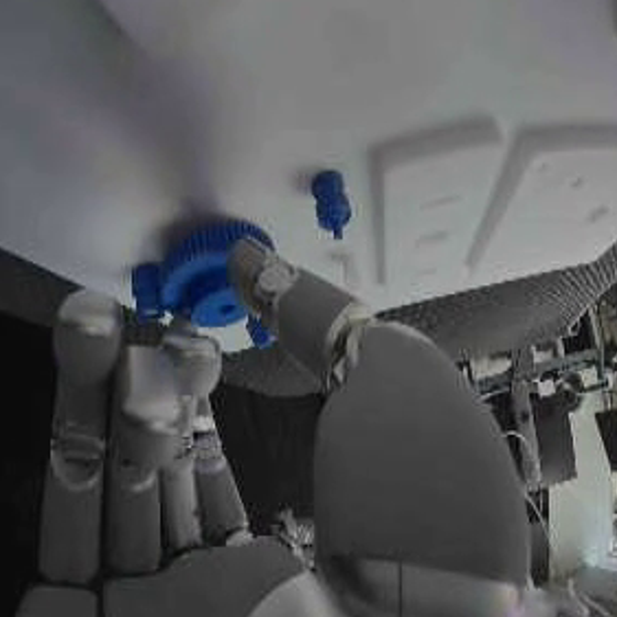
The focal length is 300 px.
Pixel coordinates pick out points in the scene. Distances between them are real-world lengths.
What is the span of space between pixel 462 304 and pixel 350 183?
217mm

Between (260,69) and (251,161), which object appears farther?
(251,161)

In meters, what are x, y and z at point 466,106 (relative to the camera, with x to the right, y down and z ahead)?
(0.057, -0.058, 0.093)

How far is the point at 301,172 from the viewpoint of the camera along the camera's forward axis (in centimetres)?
11.3

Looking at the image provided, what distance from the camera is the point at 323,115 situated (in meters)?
0.093

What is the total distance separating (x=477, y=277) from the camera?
225 mm

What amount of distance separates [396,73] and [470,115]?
1.39 inches

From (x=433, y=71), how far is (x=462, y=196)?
0.060m

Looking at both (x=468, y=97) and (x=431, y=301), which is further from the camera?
(x=431, y=301)

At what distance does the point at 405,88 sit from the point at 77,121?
101 mm

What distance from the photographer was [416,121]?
9.9 cm

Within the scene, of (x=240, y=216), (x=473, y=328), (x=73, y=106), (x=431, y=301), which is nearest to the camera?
(x=73, y=106)

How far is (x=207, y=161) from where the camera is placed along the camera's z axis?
99 millimetres

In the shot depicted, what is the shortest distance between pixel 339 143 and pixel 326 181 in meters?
0.014

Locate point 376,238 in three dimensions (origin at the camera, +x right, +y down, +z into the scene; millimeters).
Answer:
(37, -31, 162)

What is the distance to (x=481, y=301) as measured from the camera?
288 millimetres

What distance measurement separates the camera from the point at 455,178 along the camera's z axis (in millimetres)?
119

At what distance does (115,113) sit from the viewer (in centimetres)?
7.1

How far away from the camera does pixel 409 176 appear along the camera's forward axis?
0.116 metres

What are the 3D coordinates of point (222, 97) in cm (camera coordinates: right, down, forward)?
(-2.3, -5.1, 8.0)

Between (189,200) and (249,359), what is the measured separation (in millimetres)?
255

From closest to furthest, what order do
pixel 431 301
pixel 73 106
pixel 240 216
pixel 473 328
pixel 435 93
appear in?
pixel 73 106, pixel 435 93, pixel 240 216, pixel 431 301, pixel 473 328

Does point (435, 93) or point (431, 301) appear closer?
point (435, 93)
